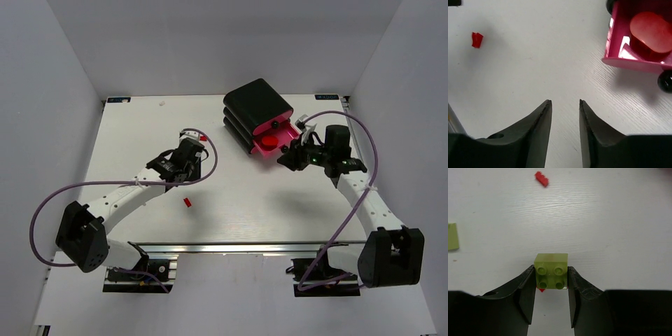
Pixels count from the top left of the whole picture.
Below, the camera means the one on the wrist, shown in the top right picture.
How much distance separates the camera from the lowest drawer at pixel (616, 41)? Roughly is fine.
about 24 centimeters
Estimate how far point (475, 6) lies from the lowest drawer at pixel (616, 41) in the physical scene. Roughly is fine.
about 40 centimeters
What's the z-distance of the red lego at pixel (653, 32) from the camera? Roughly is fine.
about 21 centimeters
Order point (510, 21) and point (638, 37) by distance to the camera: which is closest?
point (638, 37)
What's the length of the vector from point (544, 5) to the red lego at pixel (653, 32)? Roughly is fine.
about 27 centimeters
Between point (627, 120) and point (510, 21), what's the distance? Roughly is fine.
about 34 centimeters
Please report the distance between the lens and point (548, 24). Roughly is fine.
about 39 centimeters
